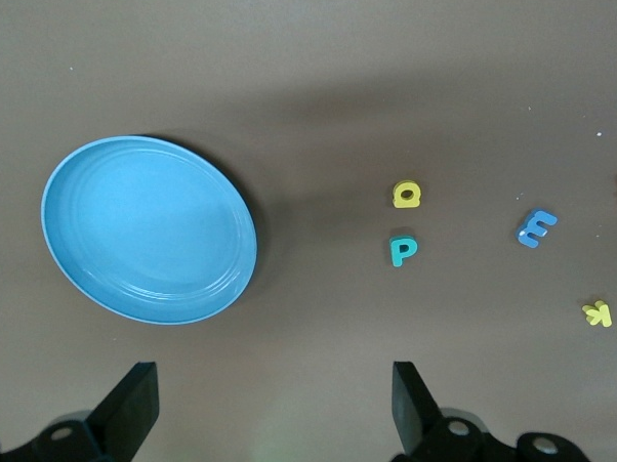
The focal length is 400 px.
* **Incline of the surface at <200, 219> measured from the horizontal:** 3 degrees
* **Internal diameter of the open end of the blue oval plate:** 7.4 in
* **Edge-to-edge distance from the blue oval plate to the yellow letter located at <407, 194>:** 5.1 in
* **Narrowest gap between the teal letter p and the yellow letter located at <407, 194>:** 1.2 in
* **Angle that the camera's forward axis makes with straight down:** 27 degrees
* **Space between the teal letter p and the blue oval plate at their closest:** 5.0 in
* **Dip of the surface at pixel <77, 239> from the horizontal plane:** 23 degrees
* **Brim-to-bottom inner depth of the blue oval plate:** 0.8 in
